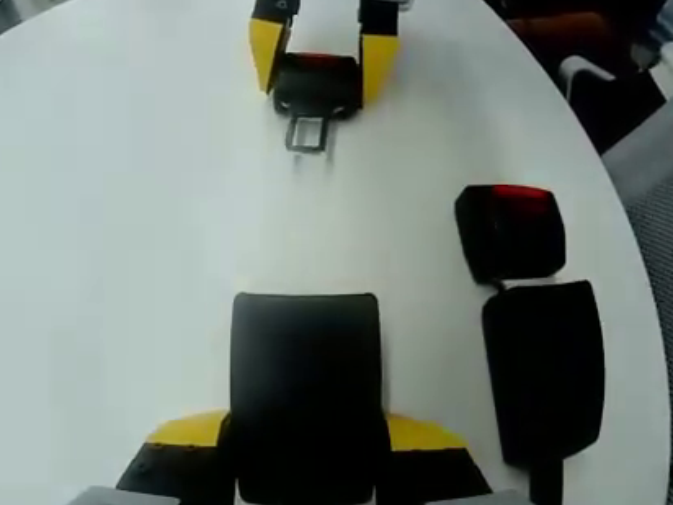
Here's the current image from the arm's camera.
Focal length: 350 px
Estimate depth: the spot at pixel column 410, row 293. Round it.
6 in.
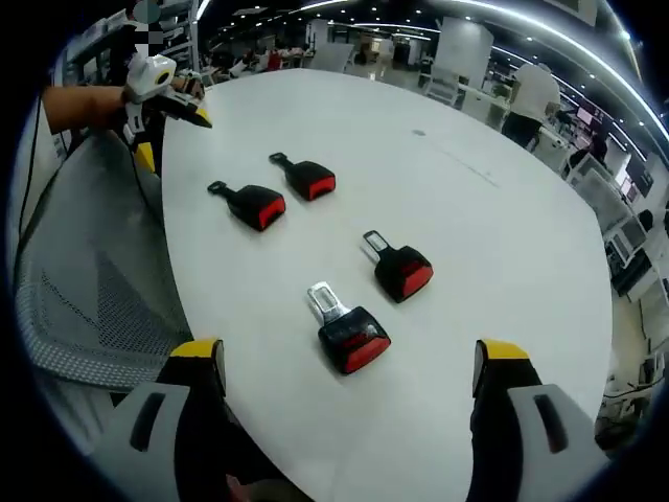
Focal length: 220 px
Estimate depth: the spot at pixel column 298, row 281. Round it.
9 in.
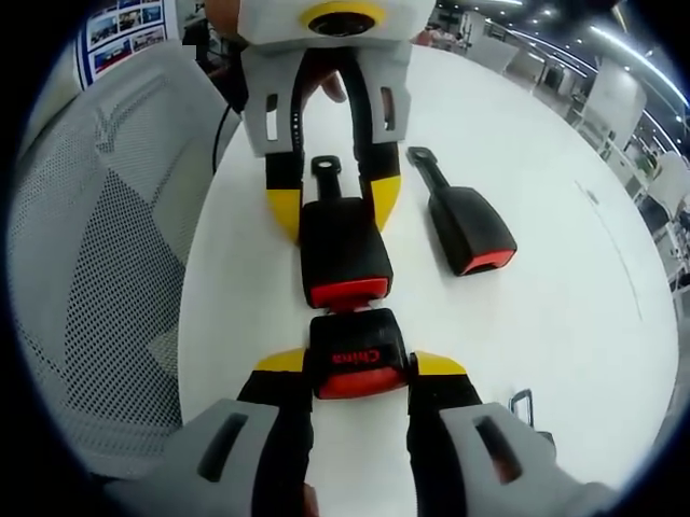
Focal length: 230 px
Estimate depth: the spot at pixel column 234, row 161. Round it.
9 in.
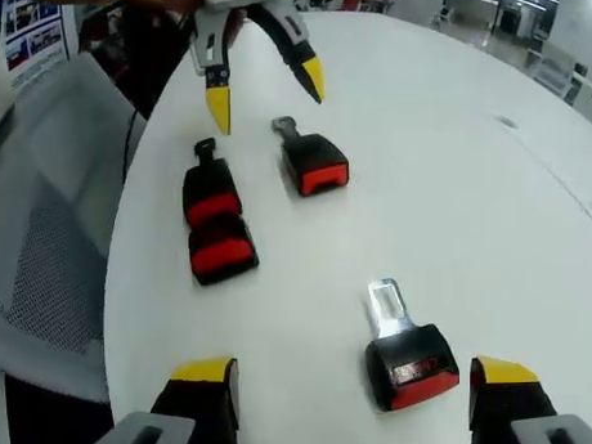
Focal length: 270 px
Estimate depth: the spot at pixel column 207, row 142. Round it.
13 in.
